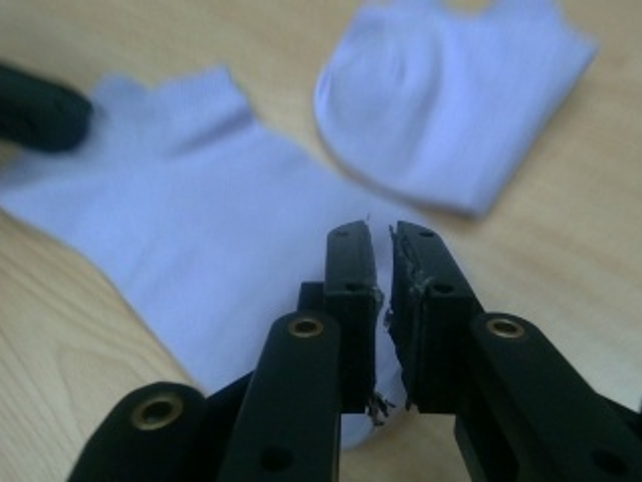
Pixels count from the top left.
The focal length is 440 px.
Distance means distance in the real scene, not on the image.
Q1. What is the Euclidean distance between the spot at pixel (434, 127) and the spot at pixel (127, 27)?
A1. The estimated distance from the spot at pixel (127, 27) to the spot at pixel (434, 127) is 16.5 centimeters.

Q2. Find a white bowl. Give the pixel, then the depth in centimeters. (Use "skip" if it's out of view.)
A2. skip

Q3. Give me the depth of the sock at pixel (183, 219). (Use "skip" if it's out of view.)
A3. In camera coordinates, the sock at pixel (183, 219) has a depth of 15.9 centimeters.

